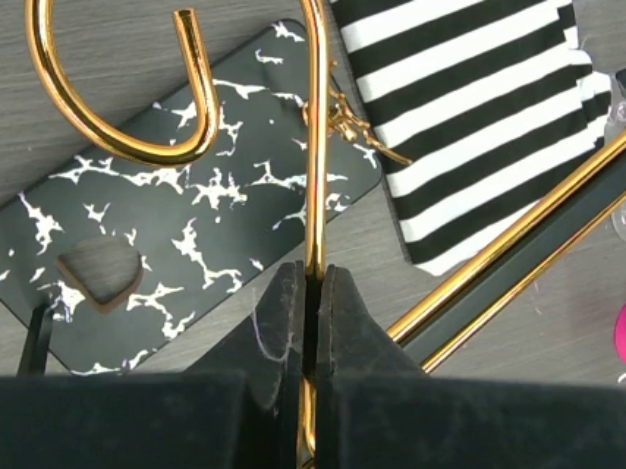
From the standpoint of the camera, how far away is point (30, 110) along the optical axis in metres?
0.374

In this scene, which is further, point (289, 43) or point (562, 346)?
point (562, 346)

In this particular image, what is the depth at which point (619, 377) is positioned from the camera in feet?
1.822

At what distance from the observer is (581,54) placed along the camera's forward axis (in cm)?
47.2

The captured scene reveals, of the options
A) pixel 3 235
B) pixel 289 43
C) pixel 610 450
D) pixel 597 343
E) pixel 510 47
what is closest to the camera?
pixel 610 450

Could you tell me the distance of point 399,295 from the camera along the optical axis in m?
0.473

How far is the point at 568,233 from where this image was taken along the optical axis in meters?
0.165

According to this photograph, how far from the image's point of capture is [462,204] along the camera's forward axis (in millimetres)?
464

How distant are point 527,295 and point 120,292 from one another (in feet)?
1.121

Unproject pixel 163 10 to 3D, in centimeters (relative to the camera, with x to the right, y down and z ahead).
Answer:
(-10.3, -15.3, 38.7)

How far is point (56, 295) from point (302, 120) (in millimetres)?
202

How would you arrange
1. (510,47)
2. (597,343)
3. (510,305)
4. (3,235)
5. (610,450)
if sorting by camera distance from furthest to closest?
(597,343)
(510,305)
(510,47)
(3,235)
(610,450)

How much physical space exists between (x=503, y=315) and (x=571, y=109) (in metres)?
0.186

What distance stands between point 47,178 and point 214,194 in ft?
0.349

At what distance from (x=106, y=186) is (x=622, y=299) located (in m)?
0.470

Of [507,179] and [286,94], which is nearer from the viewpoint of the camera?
[286,94]

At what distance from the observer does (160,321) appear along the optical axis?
40.1cm

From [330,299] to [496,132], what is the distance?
0.394 m

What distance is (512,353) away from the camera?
51.4 cm

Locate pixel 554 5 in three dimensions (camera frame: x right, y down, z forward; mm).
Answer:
(199, -189, 460)

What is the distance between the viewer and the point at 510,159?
474 mm

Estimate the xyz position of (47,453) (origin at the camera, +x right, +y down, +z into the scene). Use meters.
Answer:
(-0.015, 0.012, 0.032)

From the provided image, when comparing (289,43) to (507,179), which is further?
(507,179)
